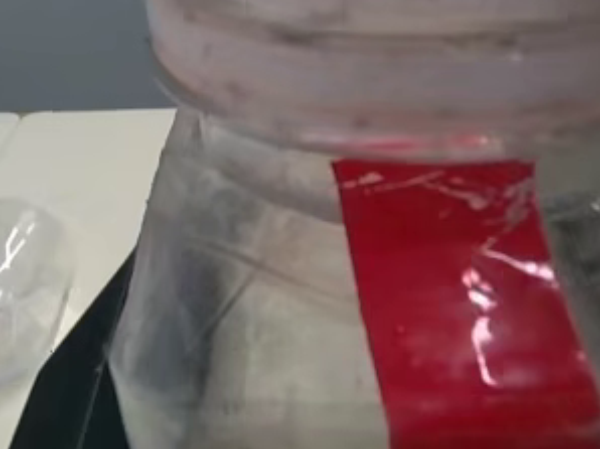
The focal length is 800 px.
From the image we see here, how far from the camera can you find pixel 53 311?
1.221 feet

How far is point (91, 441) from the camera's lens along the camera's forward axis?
0.209 ft

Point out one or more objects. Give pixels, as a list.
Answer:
- red label strip (482, 411)

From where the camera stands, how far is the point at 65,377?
0.223ft

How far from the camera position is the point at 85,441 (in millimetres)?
64

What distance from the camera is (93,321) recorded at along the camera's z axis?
71 mm

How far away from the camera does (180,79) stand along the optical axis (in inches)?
2.46

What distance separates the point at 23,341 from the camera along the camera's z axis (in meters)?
0.350
